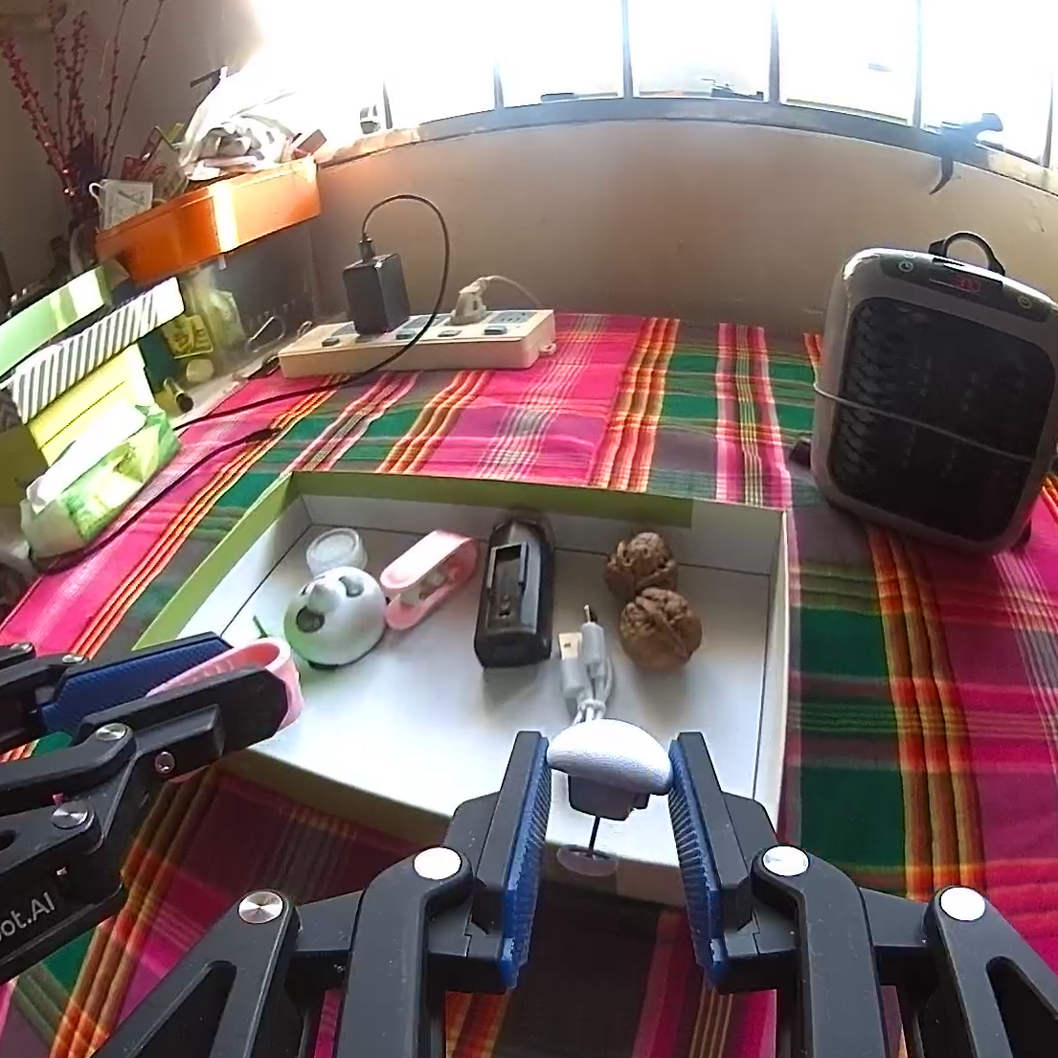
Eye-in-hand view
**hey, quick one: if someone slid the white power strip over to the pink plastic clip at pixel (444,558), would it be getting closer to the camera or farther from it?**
Closer

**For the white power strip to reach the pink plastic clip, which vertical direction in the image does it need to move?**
Down

